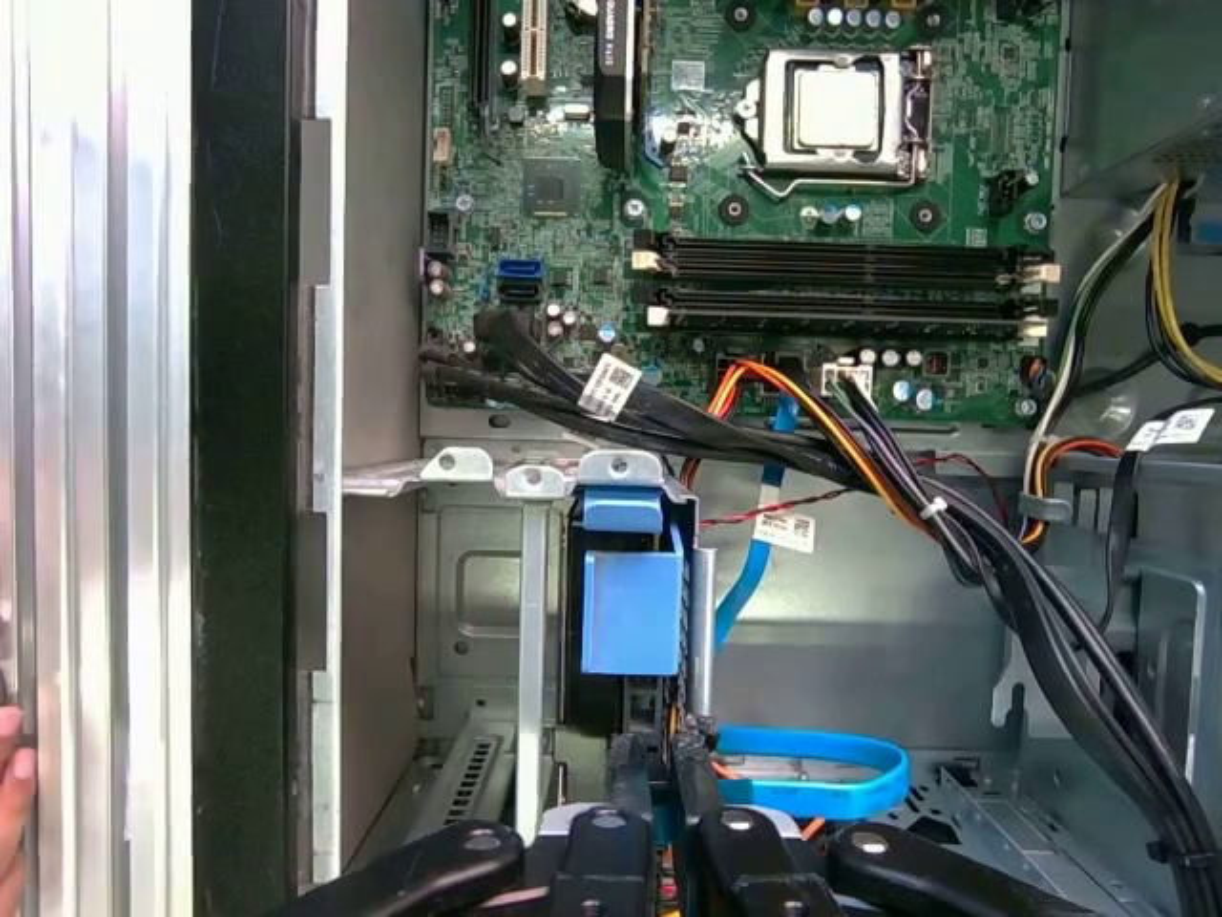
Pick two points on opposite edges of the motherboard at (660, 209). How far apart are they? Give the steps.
Real span ≈ 24.2 cm
Edges: (429, 208), (1051, 213)
Apparent span = √((1051 - 429)² + (213 - 208)²) = 622 px
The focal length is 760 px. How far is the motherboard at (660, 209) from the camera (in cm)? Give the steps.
Depth = focal length · real span / apparent span = 760 · 24.2 / 622 = 29.6 cm
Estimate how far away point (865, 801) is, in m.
0.161
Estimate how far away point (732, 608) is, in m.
0.260
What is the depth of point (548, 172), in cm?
29.1
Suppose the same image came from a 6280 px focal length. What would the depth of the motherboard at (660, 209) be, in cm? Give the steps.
Depth = focal length · real span / apparent span = 6280 · 24.2 / 622 = 244.3 cm
